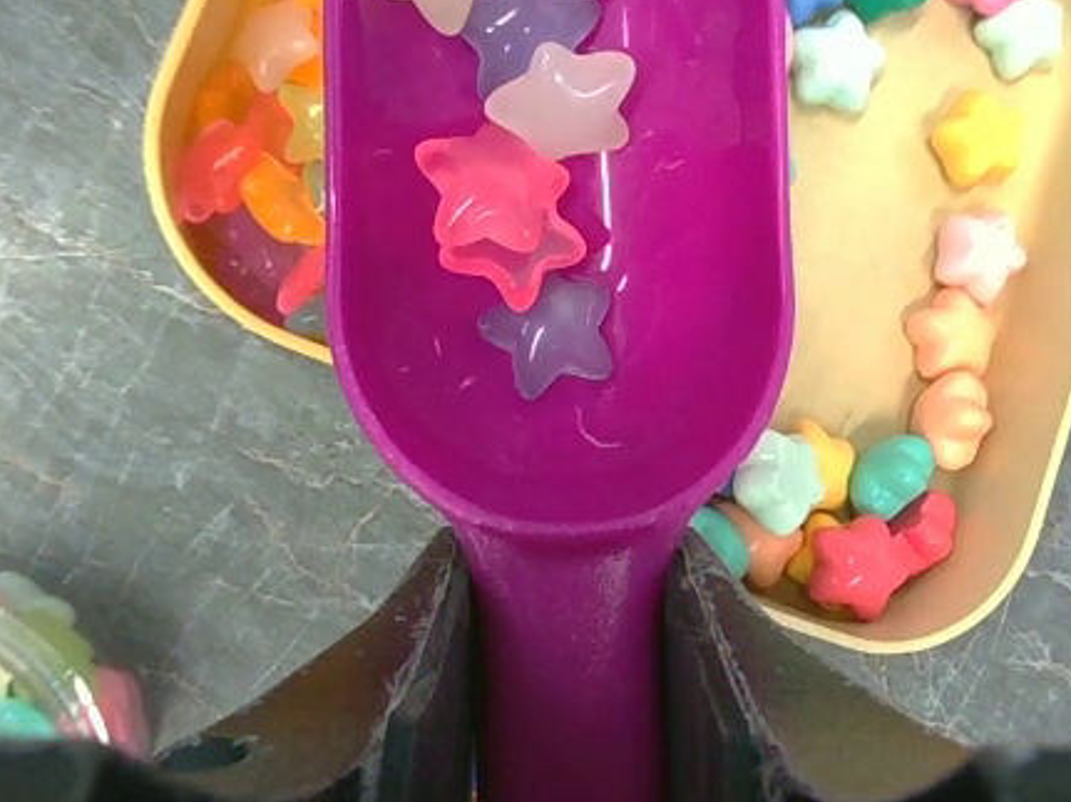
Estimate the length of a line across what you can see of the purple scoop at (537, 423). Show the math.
Real size ≈ 5.0 cm
Endpoints: (362, 426), (767, 421)
Size in pixels = √((767 − 362)² + (426 − 421)²) = 405 px
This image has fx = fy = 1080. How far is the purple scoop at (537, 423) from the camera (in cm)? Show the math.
Depth = focal length × real size ÷ size in pixels = 1080 × 5.0 ÷ 405 = 13.3 cm
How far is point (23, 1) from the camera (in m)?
0.226
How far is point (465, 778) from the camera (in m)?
0.109
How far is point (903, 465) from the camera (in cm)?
25.3
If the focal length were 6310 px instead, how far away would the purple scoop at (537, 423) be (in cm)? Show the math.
Depth = focal length × real size ÷ size in pixels = 6310 × 5.0 ÷ 405 = 77.9 cm
